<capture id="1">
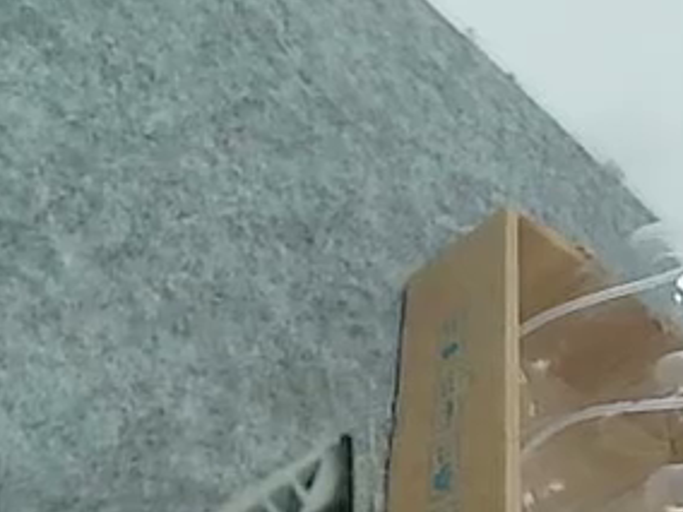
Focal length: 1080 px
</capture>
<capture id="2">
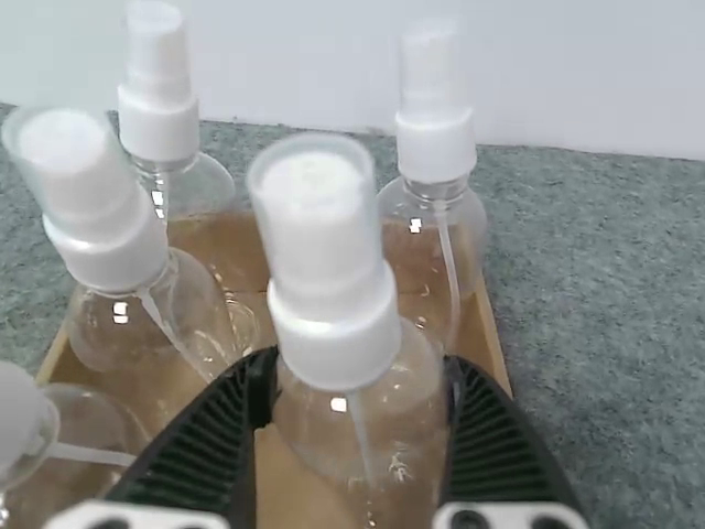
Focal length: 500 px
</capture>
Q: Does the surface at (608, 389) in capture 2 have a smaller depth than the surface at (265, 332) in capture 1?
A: Yes.
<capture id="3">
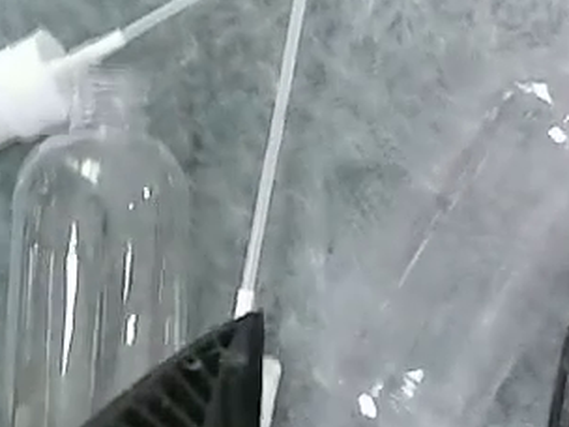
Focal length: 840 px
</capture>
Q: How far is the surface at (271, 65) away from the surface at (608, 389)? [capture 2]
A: Around 0.272 m.
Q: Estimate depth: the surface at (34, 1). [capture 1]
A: Around 0.306 m.
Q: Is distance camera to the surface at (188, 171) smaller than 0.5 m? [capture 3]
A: Yes.
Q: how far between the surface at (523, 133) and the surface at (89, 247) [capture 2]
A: Around 0.291 m.
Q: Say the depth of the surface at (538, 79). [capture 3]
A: Around 0.227 m.
